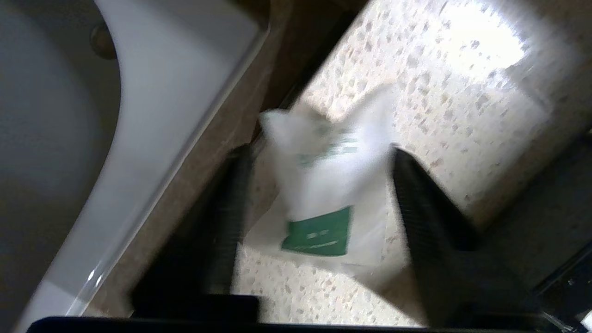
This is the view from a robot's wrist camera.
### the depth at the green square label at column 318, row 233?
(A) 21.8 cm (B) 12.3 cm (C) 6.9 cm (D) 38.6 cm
B

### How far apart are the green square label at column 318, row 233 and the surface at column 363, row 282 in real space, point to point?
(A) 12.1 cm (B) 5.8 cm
B

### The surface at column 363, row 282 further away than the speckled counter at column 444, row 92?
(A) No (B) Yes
B

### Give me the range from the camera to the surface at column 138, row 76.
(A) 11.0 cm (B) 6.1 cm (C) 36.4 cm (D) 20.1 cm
C

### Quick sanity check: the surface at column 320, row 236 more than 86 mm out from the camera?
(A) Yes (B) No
A

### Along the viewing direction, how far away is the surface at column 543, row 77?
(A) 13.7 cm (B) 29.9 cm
A

